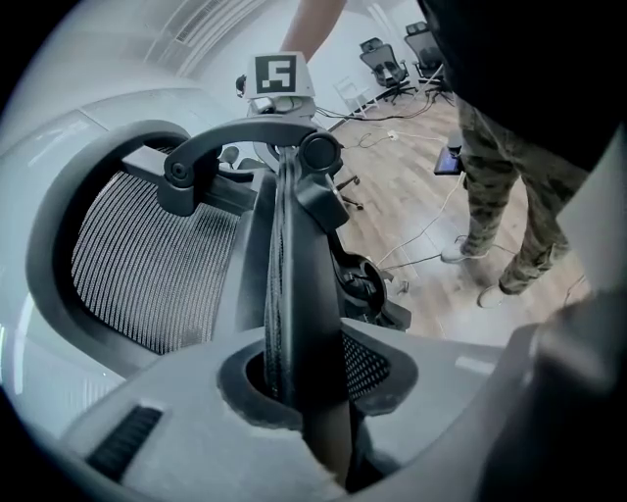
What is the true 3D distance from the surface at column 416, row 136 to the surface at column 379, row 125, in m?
I'd say 0.719 metres.
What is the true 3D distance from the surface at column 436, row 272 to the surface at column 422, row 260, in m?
I'd say 0.117 metres.
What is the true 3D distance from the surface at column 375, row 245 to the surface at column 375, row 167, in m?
I'd say 0.927 metres.
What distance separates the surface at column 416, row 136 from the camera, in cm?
The depth is 118.2 centimetres.
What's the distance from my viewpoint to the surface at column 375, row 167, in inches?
Roughly 55.1 inches.
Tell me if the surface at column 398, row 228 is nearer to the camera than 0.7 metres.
No
